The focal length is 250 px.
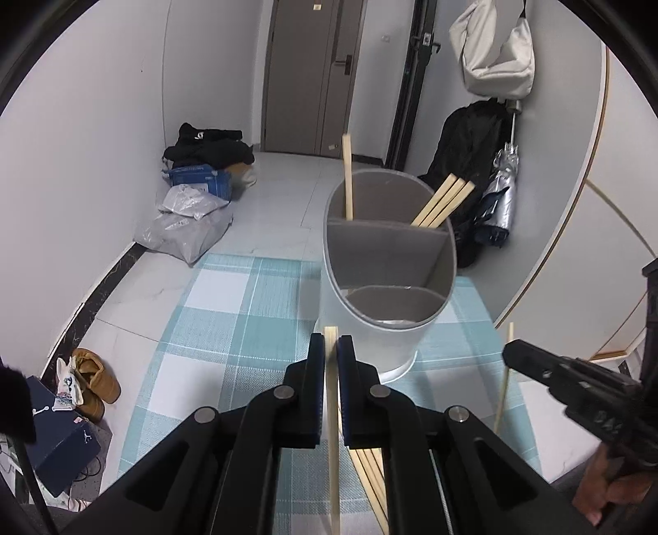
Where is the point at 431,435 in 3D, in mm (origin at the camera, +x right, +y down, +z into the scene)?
(32, 47, 64)

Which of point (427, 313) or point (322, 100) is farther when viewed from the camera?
point (322, 100)

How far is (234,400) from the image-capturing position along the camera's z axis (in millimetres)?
213

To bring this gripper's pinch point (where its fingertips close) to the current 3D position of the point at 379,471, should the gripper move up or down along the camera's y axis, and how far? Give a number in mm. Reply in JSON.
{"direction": "down", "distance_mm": 131}

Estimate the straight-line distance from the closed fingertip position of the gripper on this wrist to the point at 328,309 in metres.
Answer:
0.070

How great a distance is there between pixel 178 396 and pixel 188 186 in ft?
3.868

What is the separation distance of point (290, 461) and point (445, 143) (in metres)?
0.638

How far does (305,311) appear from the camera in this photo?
31.2 cm

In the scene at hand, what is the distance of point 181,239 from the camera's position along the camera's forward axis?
90.1 centimetres

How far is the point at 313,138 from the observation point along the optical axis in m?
2.228

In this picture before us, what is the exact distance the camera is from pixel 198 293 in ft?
0.998

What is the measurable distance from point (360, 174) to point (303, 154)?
247.1 cm

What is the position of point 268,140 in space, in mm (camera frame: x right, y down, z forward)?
(-616, -1435, 2261)

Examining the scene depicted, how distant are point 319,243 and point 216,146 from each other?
71.5 centimetres

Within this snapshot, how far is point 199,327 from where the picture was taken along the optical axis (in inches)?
10.52

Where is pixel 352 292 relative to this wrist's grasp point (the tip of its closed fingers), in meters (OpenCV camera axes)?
(0.017, -0.027, 0.052)

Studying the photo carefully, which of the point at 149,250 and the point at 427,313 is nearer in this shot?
the point at 427,313

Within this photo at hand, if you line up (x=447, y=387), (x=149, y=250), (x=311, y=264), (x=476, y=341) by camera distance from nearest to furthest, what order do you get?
(x=447, y=387) < (x=476, y=341) < (x=311, y=264) < (x=149, y=250)

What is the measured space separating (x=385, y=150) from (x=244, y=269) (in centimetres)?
237.9

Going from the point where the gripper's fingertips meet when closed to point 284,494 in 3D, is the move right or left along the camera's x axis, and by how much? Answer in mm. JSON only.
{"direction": "left", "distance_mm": 36}

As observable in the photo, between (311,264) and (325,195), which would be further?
(325,195)

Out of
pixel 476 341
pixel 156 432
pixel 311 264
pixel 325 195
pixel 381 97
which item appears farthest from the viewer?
pixel 381 97

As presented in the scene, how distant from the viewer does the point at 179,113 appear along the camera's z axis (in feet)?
3.212

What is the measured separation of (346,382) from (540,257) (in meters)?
0.472

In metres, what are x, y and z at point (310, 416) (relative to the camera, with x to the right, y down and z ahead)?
(-0.006, 0.042, 0.071)

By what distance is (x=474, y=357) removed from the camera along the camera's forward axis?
0.914ft

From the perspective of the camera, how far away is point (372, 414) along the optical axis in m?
0.073
